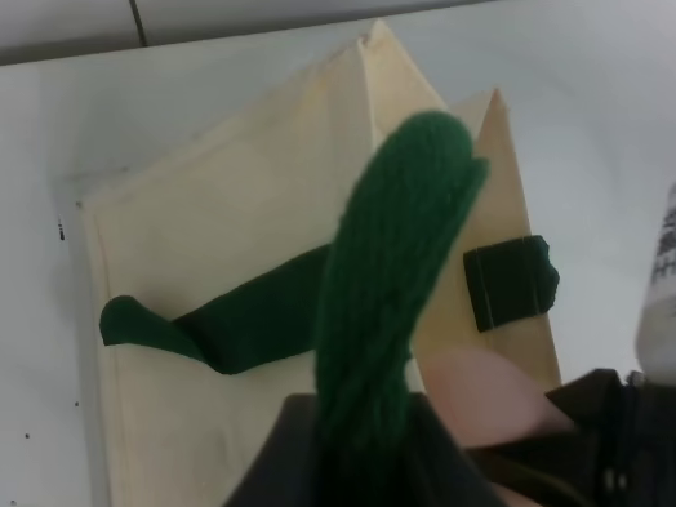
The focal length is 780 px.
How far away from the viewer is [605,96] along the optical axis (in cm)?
52.3

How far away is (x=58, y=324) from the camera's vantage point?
45.0cm

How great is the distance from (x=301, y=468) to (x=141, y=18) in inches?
18.05

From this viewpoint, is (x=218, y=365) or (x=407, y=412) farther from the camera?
(x=218, y=365)

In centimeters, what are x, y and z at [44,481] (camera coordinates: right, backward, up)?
(-16.2, -43.3, -12.6)

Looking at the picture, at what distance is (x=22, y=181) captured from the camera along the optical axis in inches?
18.23

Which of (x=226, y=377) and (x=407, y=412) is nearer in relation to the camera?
(x=407, y=412)

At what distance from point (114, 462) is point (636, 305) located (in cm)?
32.9

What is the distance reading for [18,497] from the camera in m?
0.43

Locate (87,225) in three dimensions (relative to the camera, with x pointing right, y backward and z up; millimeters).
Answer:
(-148, -463, 17)

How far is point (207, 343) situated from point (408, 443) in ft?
1.09

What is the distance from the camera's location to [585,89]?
52.2cm

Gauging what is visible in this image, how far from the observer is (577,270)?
0.50 m

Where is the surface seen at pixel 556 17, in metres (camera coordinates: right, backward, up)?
(0.146, -0.530, 0.158)

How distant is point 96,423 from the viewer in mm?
442

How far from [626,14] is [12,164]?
408 millimetres

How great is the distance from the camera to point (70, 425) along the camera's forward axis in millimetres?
440

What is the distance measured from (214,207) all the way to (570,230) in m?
0.23

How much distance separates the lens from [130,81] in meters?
0.48

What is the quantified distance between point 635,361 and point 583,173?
0.12 meters

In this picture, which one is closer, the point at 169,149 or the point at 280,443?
the point at 280,443
